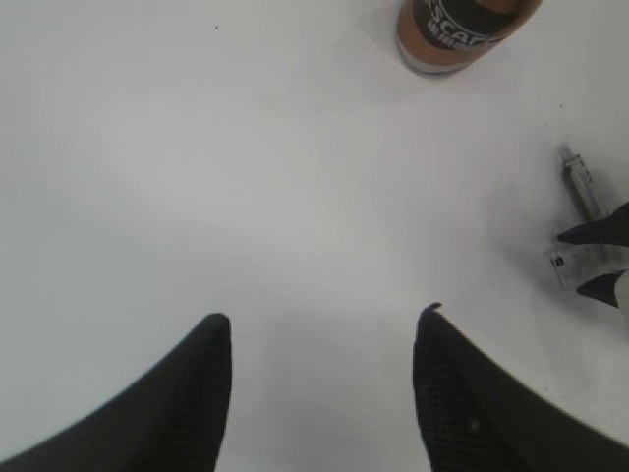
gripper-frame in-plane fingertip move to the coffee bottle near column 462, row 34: 7.4 cm to the right; 7.2 cm up
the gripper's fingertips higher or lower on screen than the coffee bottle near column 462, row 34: lower
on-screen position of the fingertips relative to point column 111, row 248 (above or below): below
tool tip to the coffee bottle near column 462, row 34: 20.0 cm
